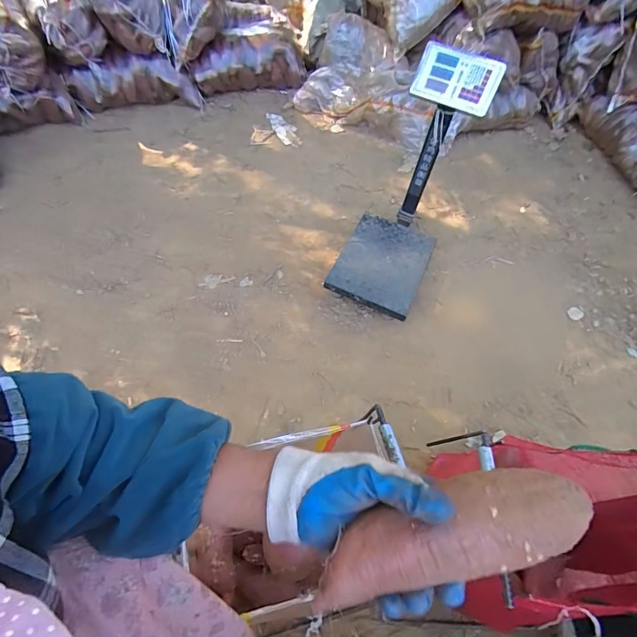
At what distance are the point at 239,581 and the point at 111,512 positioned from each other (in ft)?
1.502

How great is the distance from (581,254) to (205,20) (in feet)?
7.817

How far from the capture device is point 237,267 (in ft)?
5.286

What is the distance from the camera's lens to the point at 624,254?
6.034 ft

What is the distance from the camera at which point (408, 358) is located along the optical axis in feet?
4.710

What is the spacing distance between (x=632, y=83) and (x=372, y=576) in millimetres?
2874

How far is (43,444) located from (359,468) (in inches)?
7.95

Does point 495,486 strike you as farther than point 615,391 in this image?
No

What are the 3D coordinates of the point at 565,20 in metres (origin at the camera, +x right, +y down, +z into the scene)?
(1.279, -1.542, 2.002)

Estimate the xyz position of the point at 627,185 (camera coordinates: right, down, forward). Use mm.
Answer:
(1681, -723, 2106)

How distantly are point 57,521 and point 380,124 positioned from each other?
235.4cm

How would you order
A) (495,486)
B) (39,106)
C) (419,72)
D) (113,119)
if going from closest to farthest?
(495,486), (419,72), (39,106), (113,119)

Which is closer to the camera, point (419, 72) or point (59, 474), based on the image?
point (59, 474)

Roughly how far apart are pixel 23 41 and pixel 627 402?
2845 mm

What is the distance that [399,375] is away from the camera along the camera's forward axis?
4.508 feet

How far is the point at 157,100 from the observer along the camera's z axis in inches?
88.39

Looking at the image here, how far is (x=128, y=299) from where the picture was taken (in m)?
1.503

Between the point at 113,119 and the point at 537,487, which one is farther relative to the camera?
the point at 113,119

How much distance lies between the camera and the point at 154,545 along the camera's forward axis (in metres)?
0.273

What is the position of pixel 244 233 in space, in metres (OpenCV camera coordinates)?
(-0.338, -0.387, 1.754)

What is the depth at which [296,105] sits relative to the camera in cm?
232.8

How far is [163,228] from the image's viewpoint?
173.4 centimetres

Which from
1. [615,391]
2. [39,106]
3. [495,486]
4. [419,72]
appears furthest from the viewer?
[39,106]
